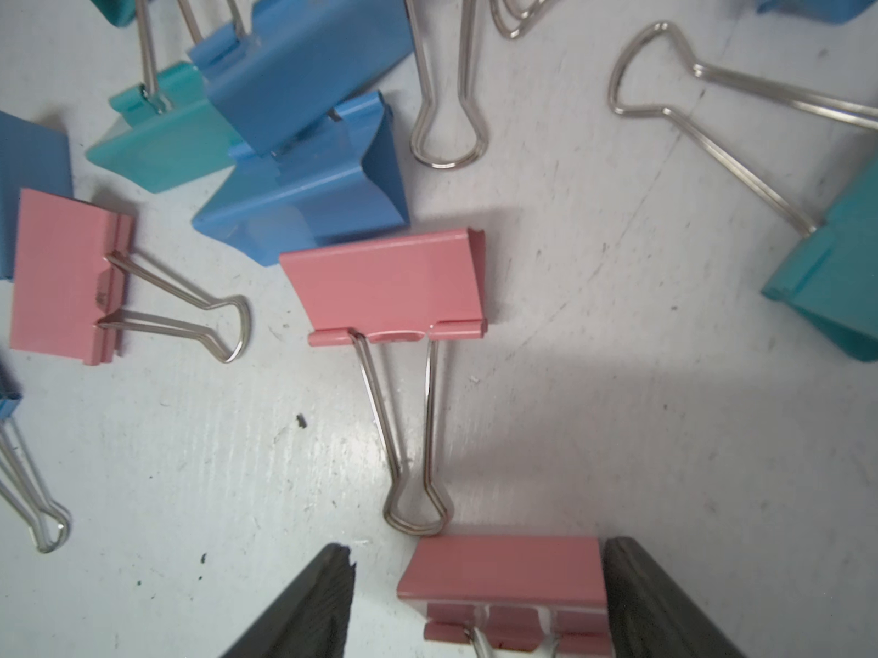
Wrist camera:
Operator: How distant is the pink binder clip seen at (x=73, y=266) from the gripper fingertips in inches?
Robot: Approx. 5.7 in
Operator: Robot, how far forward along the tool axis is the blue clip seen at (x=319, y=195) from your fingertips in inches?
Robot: Approx. 1.1 in
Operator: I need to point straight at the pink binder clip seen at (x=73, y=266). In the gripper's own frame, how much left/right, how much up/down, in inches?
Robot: Left 4.9 in / up 2.2 in
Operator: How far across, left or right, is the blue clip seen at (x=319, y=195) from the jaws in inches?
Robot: Left 1.4 in
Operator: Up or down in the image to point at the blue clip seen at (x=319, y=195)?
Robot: Up
